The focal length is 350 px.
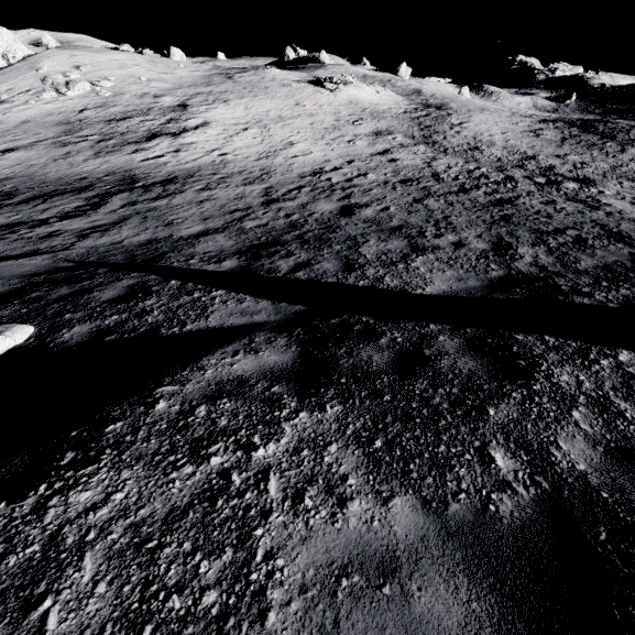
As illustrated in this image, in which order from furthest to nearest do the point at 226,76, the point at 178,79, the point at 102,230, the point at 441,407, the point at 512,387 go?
the point at 226,76 > the point at 178,79 > the point at 102,230 > the point at 512,387 > the point at 441,407

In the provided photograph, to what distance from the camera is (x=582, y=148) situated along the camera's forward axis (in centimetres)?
2462

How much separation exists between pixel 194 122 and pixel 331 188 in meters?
15.2

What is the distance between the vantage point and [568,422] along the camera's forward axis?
9.52 ft

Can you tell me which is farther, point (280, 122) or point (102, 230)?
point (280, 122)

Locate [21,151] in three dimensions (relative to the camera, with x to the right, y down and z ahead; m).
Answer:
(-15.51, -8.74, 18.91)

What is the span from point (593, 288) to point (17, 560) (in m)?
7.95

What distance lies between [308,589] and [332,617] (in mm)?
166

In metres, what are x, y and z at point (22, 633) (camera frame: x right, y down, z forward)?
(-1.17, 1.26, 1.48)

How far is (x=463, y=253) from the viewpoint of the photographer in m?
8.14

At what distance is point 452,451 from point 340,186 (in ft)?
46.8

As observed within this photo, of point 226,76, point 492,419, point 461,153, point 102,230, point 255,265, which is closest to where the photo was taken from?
point 492,419

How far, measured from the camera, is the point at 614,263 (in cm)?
755

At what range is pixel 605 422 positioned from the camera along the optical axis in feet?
9.53

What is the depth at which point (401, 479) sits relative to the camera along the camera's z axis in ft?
7.89

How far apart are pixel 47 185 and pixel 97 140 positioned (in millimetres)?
7372

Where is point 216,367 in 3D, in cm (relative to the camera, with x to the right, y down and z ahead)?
(-106, 52, 377)

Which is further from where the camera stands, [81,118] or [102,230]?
[81,118]

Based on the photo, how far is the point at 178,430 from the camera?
2.74 m

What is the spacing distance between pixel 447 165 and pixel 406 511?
818 inches

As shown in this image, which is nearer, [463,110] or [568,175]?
[568,175]

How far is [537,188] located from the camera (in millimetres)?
15640

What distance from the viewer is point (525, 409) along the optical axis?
304cm
